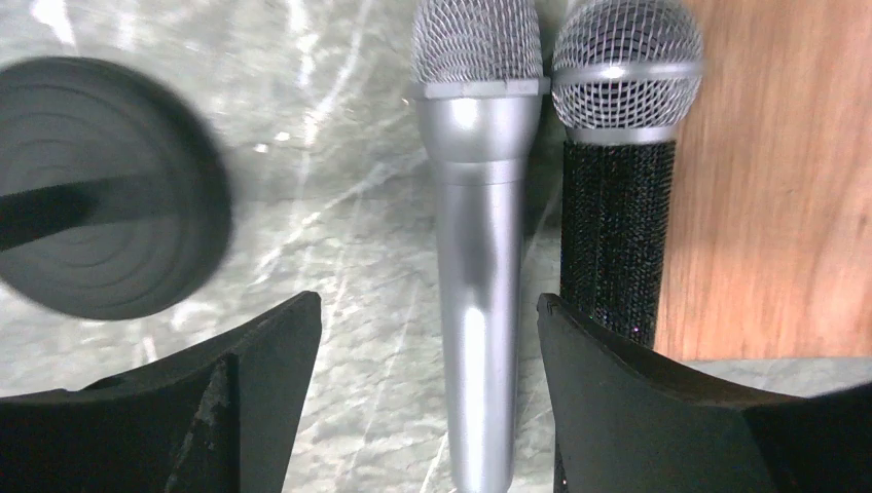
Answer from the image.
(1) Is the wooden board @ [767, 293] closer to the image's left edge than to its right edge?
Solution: no
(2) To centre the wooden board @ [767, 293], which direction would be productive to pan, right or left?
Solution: right
